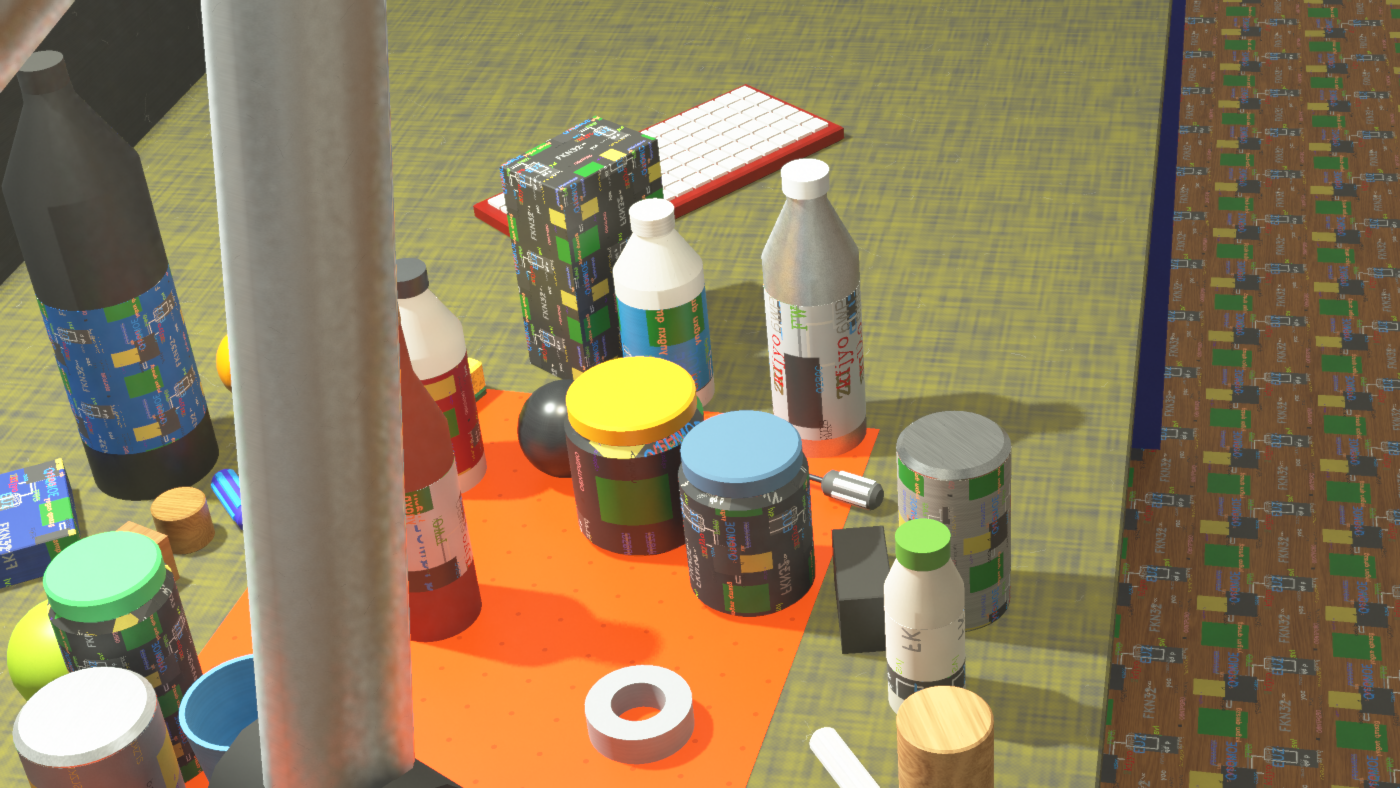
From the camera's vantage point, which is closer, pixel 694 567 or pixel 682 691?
pixel 682 691

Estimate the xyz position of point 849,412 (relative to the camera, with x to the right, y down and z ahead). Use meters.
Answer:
(0.100, 0.012, 1.340)

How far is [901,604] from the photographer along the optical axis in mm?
1094

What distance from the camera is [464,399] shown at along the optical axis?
132.5 cm

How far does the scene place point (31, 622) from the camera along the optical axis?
1176 mm

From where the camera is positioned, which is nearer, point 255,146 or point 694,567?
point 255,146

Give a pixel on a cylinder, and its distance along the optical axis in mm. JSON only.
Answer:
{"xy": [183, 519], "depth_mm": 1309}

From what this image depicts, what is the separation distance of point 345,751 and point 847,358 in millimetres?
515

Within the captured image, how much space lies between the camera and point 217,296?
1602 millimetres

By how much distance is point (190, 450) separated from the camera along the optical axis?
4.521 feet

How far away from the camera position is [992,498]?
1144 millimetres

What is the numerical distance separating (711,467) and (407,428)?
0.178 meters

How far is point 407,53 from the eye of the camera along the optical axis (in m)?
1.963

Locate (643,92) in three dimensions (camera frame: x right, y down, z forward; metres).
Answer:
(-0.052, -0.279, 1.846)

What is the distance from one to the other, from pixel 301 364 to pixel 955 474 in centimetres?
43.8

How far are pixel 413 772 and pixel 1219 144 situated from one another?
2709 millimetres

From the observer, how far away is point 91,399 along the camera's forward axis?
1335 mm

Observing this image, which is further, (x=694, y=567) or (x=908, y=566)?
(x=694, y=567)
